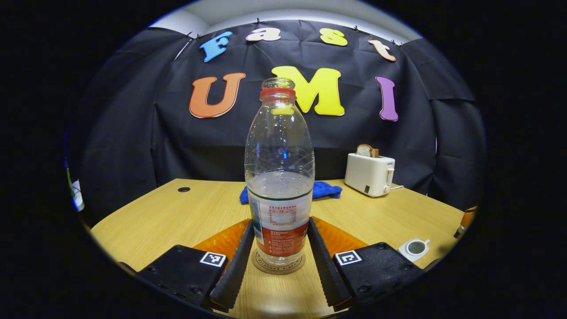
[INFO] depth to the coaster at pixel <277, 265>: 12.1 centimeters
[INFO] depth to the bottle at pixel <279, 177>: 9.4 centimeters
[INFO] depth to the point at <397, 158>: 59.9 centimeters
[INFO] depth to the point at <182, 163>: 56.2 centimeters
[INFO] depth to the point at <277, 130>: 9.5 centimeters
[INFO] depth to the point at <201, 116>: 53.2 centimeters
